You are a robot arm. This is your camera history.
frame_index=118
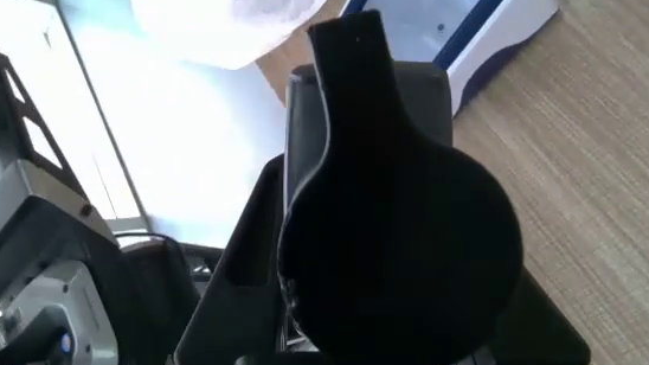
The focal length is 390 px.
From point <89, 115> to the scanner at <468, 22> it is 2459 mm.
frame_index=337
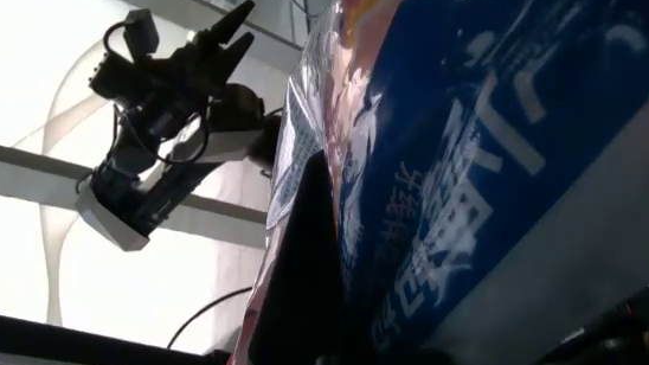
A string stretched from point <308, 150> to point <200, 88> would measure 491 mm.
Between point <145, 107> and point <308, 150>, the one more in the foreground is point <308, 150>.
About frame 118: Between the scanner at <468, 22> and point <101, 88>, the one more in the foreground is the scanner at <468, 22>.
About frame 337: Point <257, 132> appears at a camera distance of 559 mm.
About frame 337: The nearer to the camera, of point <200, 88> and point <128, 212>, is point <200, 88>.
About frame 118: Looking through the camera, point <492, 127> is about 239 mm away.
